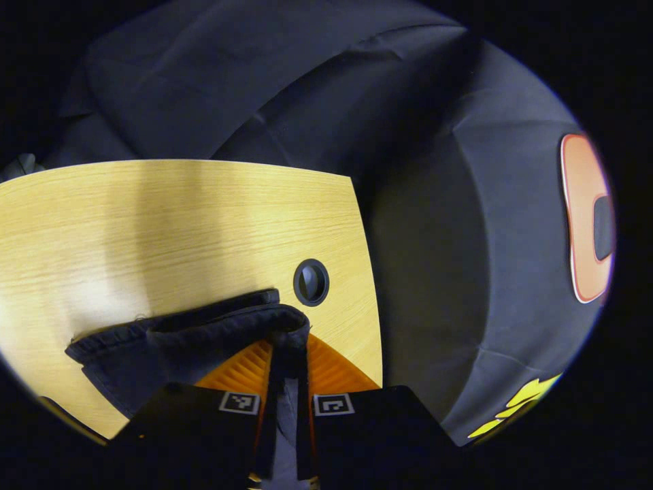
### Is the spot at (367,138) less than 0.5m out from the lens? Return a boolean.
true

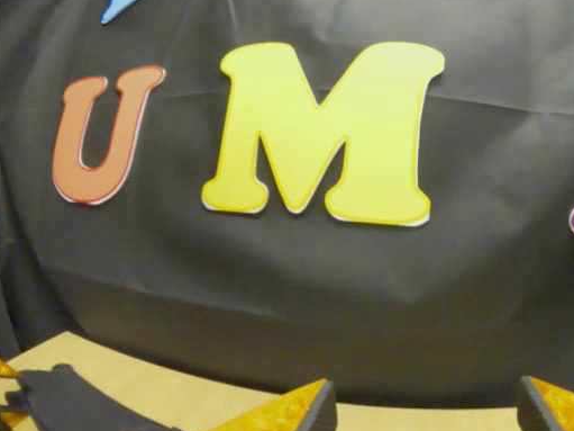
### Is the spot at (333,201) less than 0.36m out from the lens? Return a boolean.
false

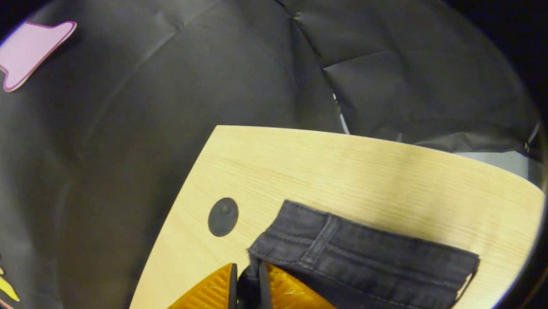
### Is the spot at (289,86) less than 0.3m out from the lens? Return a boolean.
false

